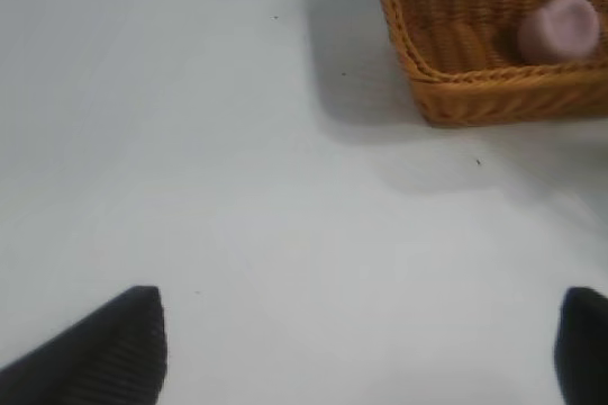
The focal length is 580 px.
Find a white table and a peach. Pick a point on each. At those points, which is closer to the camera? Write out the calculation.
White table: at (246, 200), depth: about 39.7 cm
Peach: at (559, 28), depth: about 44.1 cm
Compare the depths: 39.7 < 44.1
Closer to the camera: white table
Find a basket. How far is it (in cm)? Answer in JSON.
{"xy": [472, 81], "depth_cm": 36.9}
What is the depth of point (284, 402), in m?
0.320
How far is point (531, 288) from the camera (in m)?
0.364
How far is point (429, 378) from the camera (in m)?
0.329
